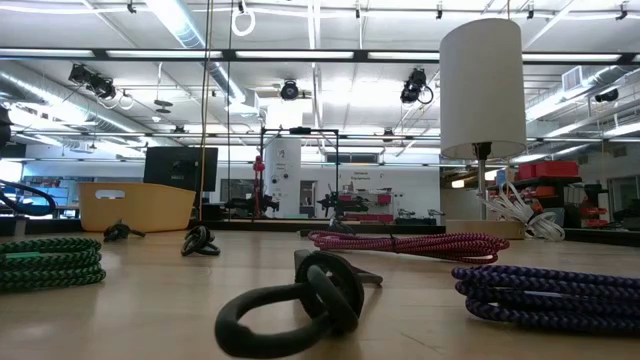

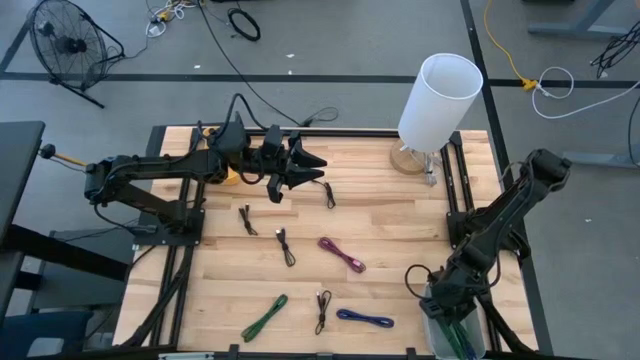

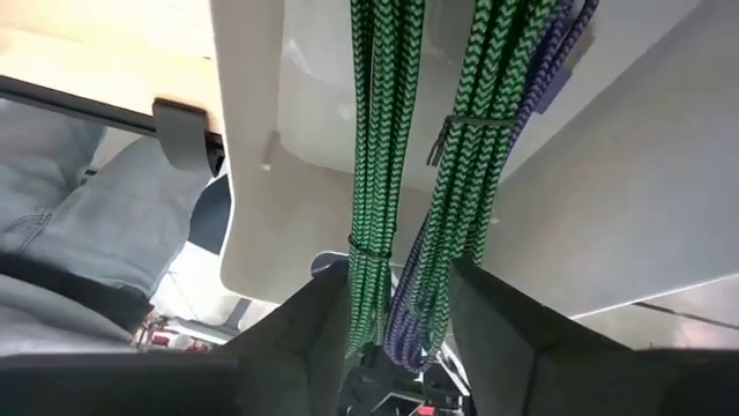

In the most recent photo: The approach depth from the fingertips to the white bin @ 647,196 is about 1.3cm.
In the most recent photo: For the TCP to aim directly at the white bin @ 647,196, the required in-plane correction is 7.6cm right and 2.0cm up.
